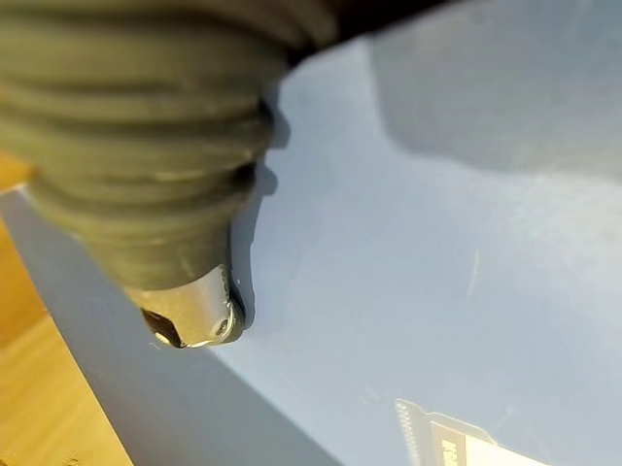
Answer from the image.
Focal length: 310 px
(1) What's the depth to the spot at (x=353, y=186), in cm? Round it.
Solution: 8
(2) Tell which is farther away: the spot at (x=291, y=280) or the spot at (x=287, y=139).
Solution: spot at (x=291, y=280)
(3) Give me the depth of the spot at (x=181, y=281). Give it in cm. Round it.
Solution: 11
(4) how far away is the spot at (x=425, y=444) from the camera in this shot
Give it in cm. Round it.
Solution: 12
